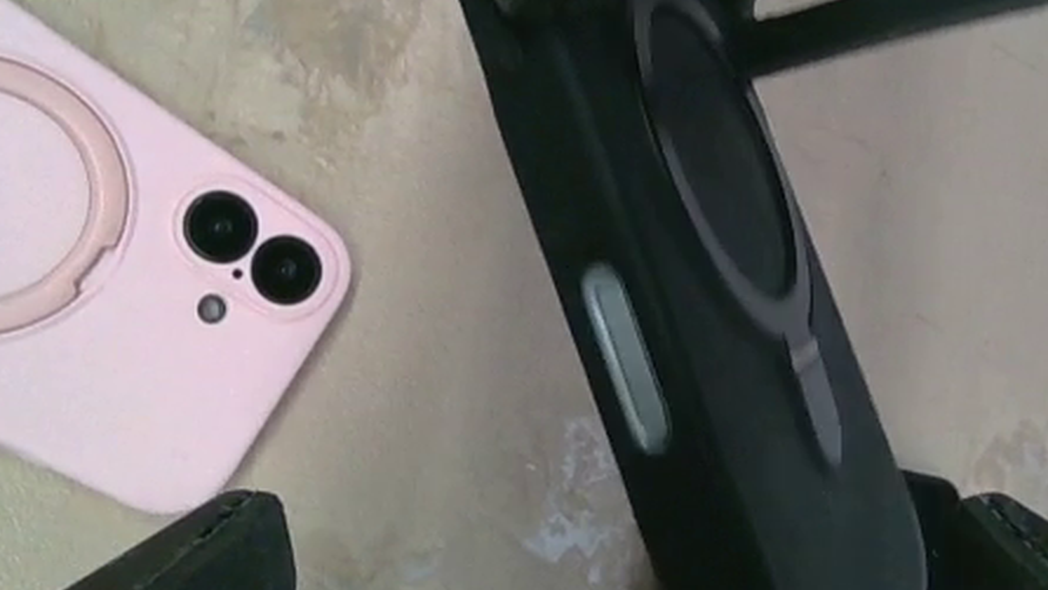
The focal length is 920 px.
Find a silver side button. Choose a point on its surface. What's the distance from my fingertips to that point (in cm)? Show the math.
Where the fingertips would meet: pixel (612, 543), depth ≈ 9.6 cm
Silver side button: pixel (626, 356), depth ≈ 9.5 cm
Forward = object depth - fingertip depth = 9.5 - 9.6 = -0.1 cm
Right of the fingertips ≈ 0.1 cm
Down from the fingertips ≈ -2.0 cm
Straight-line distance = √(forward² + right² + down²) = √((-0.1)² + 0.1² + (-2.0)²) = 2.0 cm
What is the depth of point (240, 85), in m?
0.226
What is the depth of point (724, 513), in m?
0.094
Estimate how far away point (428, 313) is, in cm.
25.0
